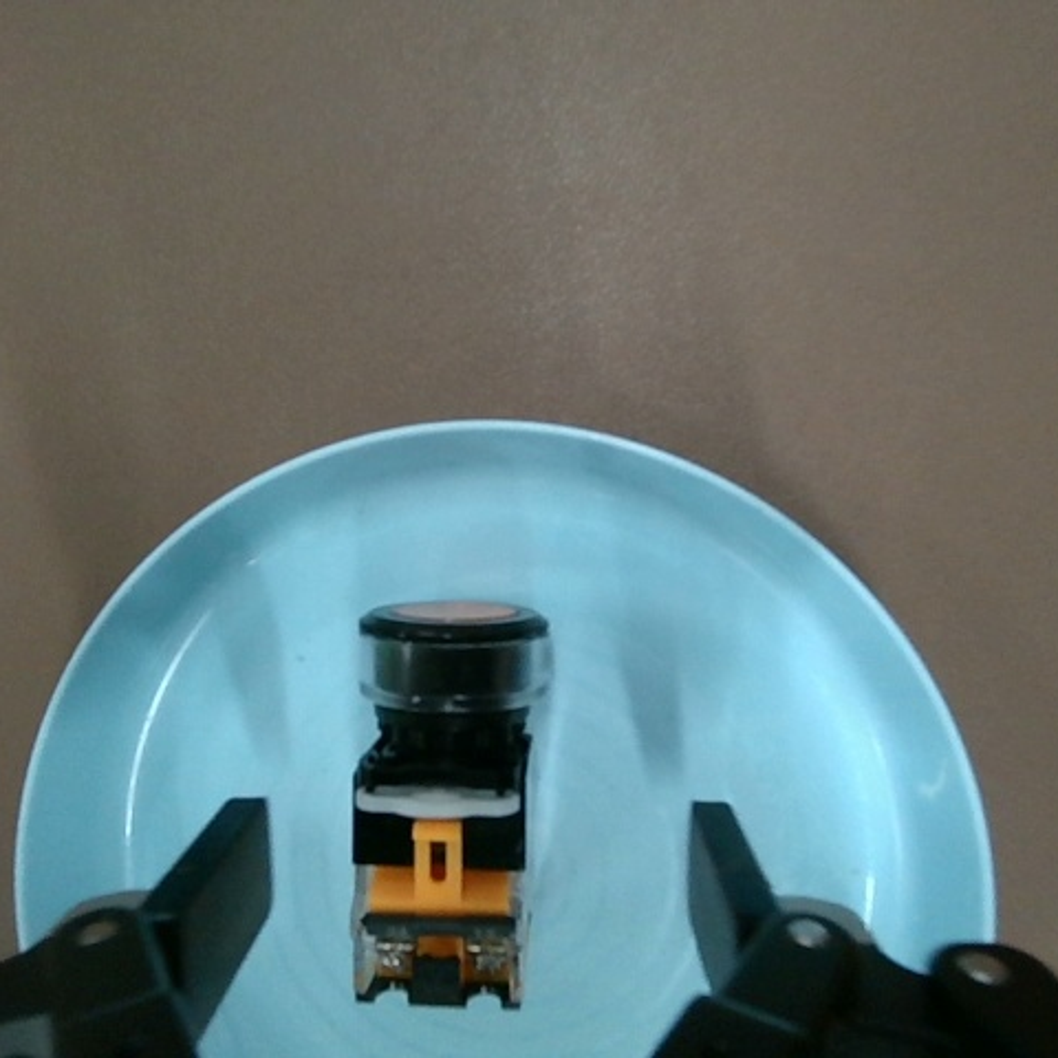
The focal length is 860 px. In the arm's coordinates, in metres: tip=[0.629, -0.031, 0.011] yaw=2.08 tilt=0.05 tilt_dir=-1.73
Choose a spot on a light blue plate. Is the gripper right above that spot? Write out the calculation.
Light blue plate: at (732, 671)
Spot straight below the gripper: (478, 861)
Error right in the picture: about 0.051 m
Error up in the picture: about 0.034 m
Picture right, in the arm's axes = (cos(yaw), sin(yaw)) = (cos(2.08), sin(2.08)) = (-0.487, 0.873)
Picture up, in the arm's axes = (-sin(yaw), cos(yaw)) = (-0.873, -0.487)
Move = error right * picture right + error up * picture up = 0.051 * (-0.487, 0.873) + 0.034 * (-0.873, -0.487) = (-0.055, 0.028) m
Target = tip + move = (0.629, -0.031) + (-0.055, 0.028) = (0.574, -0.003) m
Length of the move = sqrt((-0.055)^2 + 0.028^2) = 0.062 m
Lined up (within 0.02 m)? 0.062 >= 0.02, so no
